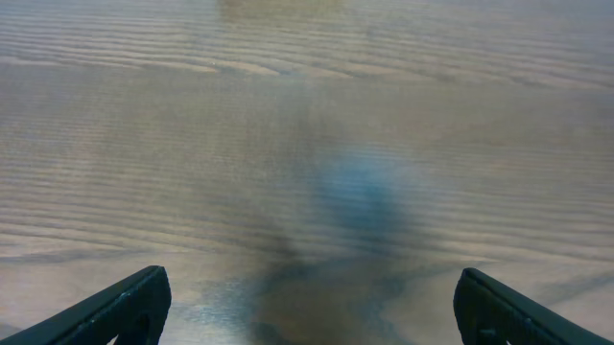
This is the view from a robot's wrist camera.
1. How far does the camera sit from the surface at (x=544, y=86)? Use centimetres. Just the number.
31.5
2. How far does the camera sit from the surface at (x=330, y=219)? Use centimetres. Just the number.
23.8
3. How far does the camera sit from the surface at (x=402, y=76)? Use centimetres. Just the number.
31.4
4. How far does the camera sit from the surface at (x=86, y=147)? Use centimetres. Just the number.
26.1
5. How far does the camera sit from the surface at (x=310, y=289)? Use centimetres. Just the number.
21.3
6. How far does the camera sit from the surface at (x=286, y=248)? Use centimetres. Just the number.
22.6
